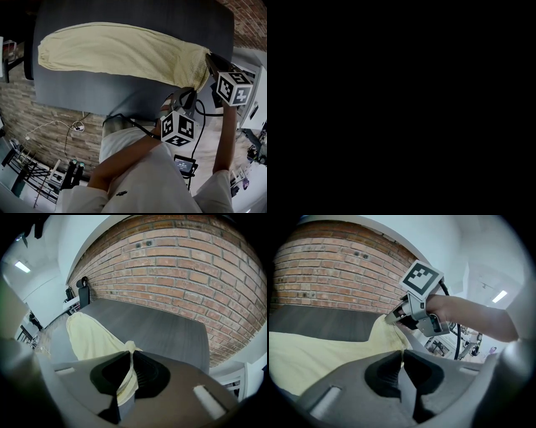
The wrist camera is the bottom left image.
closest to cam between point x=120, y=271 and point x=139, y=263?
point x=139, y=263

State how much farther from the camera point x=164, y=304 is than point x=176, y=333.
4.8 in

Let me know the depth of point x=110, y=332.
13.5 in

Between point x=139, y=263 and point x=83, y=359, how far is it?
24.8 in

What's the straight distance from point x=120, y=271 over to point x=162, y=342?
22.9 in

i need the depth for point x=83, y=359
8.9 in

Need depth of point x=162, y=342 from the camera.
10.4 in

What's the as-the-crow-flies distance from point x=176, y=333 to point x=110, y=332?
14.1 in

